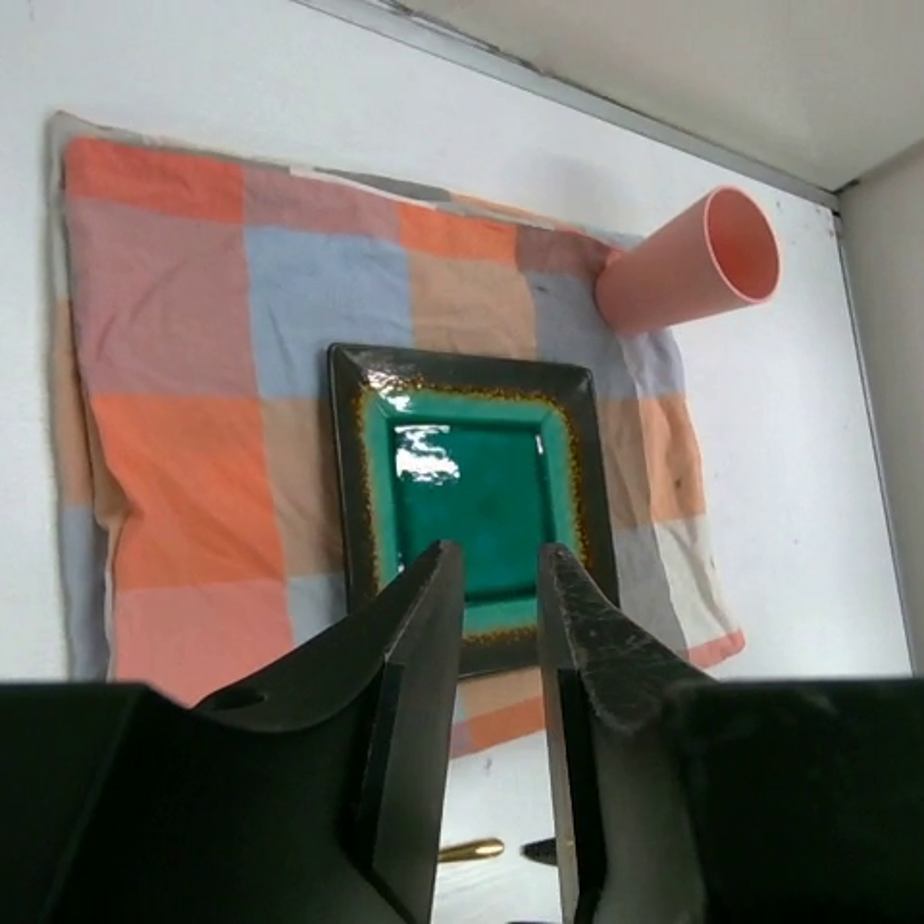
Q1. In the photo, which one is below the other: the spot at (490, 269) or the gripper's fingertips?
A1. In the photo, the gripper's fingertips are below the spot at (490, 269).

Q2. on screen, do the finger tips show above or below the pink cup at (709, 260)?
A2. The finger tips appear below the pink cup at (709, 260) in the picture.

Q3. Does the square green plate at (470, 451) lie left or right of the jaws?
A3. My answer: left.

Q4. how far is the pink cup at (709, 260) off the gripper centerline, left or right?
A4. Should be 13.2 cm right.

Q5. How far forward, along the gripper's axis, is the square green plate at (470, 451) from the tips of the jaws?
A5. Approx. 24.7 cm.

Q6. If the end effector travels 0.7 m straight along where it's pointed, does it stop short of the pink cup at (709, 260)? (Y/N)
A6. N

